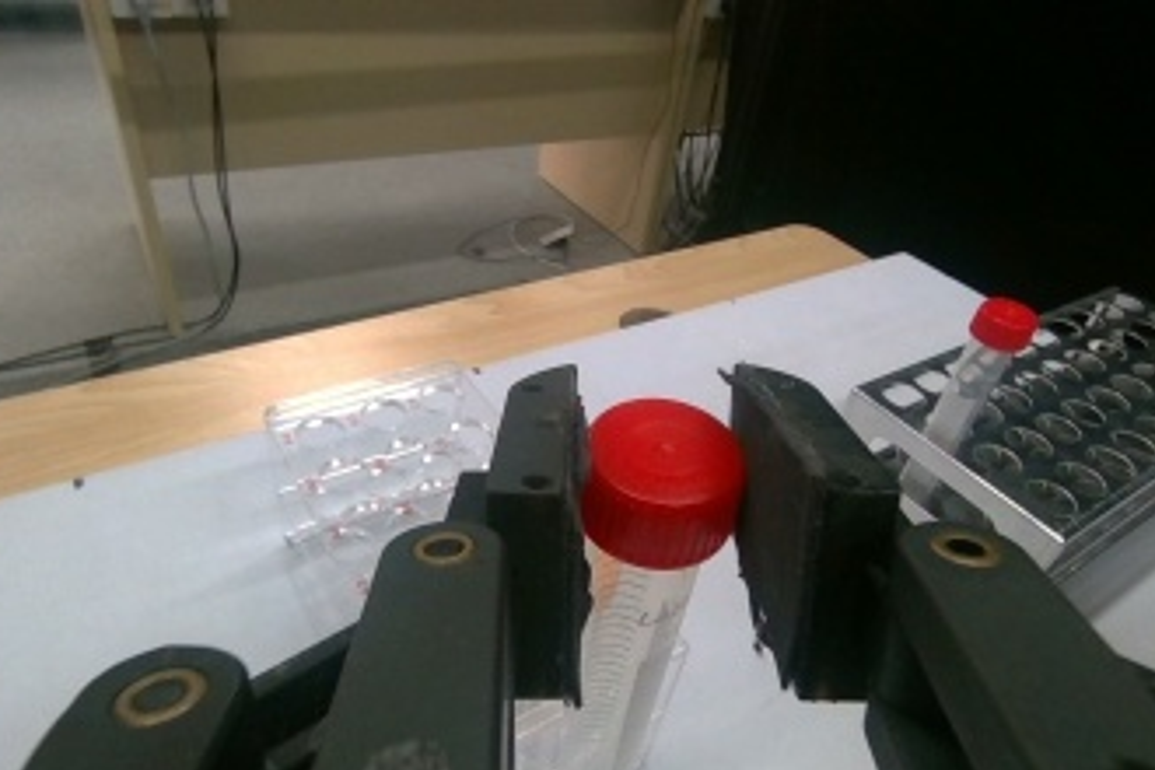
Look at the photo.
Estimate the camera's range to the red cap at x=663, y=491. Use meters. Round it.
around 0.09 meters

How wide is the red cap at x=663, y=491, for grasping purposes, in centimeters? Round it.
around 2 centimeters

